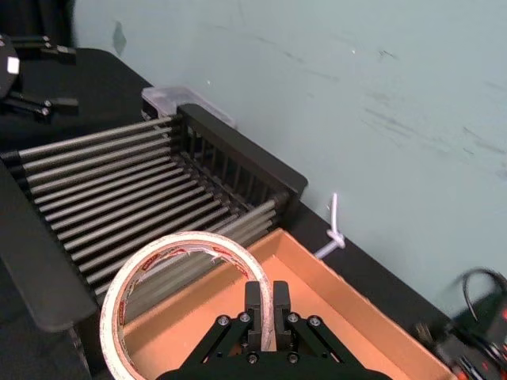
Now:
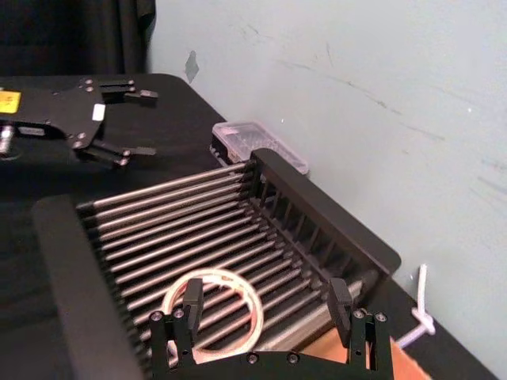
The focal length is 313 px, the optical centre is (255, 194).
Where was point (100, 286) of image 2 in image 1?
[29, 212]
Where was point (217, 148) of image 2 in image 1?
[148, 112]
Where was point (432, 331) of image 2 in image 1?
[342, 245]
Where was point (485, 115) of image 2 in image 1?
[364, 54]
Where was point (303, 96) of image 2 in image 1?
[224, 55]
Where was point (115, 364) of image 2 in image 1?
[48, 266]
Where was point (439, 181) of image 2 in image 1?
[338, 117]
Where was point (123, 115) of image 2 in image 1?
[48, 87]
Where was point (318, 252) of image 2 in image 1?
[243, 189]
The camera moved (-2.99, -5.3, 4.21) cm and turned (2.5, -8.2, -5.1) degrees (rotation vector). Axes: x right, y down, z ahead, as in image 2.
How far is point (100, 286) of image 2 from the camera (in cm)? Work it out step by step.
Match in image 1: (29, 212)
Lens distortion: small
With the camera's turn undone = (29, 212) rotated by (-2.5, 8.2, 5.1) degrees = (90, 207)
Parallax in y = 207 - 286 = -79 px
Pixels from centre = 207 - 194 = 13 px
Depth = (focal length · move down - pixels from centre · move ahead) / parallax = (313 · (-5.3) - 13 · 4.21) / (-79) = (-1658.9 - 54.73) / (-79) = -1713.63 / (-79) = 21.7 cm
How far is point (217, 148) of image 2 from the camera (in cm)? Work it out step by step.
Match in image 1: (148, 112)
Lens distortion: small
With the camera's turn undone = (148, 112) rotated by (-2.5, 8.2, 5.1) degrees = (203, 122)
Parallax in y = 122 - 148 = -26 px
Pixels from centre = 122 - 194 = -72 px
Depth = (focal length · move down - pixels from centre · move ahead) / parallax = (313 · (-5.3) - (-72) · 4.21) / (-26) = (-1658.9 - (-303.12)) / (-26) = -1355.78 / (-26) = 52.1 cm
